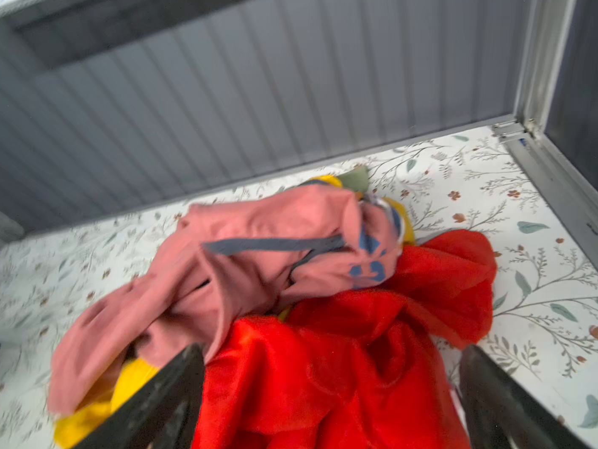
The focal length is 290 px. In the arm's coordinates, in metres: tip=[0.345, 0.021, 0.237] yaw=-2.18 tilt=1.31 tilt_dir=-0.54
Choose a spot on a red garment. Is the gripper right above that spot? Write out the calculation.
Red garment: at (337, 380)
Spot straight below the gripper: (377, 434)
Offset right in the image ≈ -0.018 m
Offset up in the image ≈ 0.021 m
Image right, in the arm's axes = (cos(yaw), sin(yaw)) = (cos(-2.18), sin(-2.18)) = (-0.572, -0.820)
Image up, in the arm's axes = (-sin(yaw), cos(yaw)) = (0.820, -0.572)
Move = offset right * image right + offset up * image up = -0.018 * (-0.572, -0.820) + 0.021 * (0.820, -0.572) = (0.028, 0.003) m
Goal = tip + move = (0.345, 0.021) + (0.028, 0.003) = (0.373, 0.024) m
Distance to move = sqrt(0.028^2 + 0.003^2) = 0.028 m
Lined up (within 0.02 m)? 0.028 >= 0.02, so no
